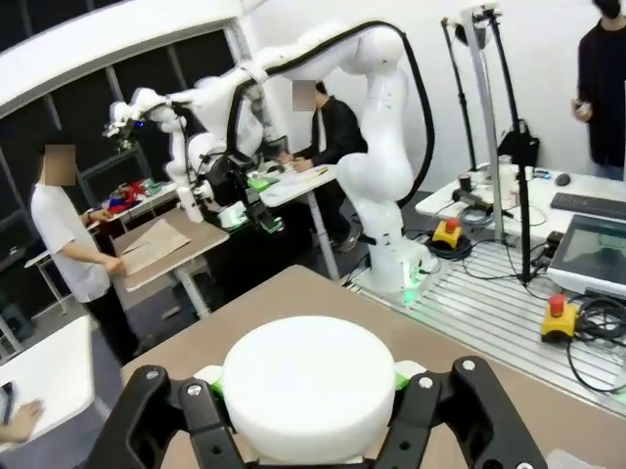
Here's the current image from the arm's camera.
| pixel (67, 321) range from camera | 338.7 centimeters |
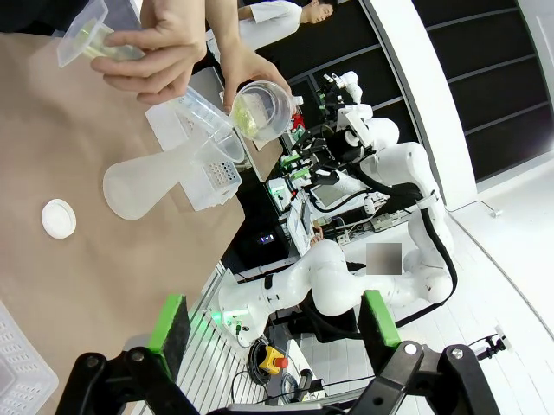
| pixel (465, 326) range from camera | 254.0 centimeters |
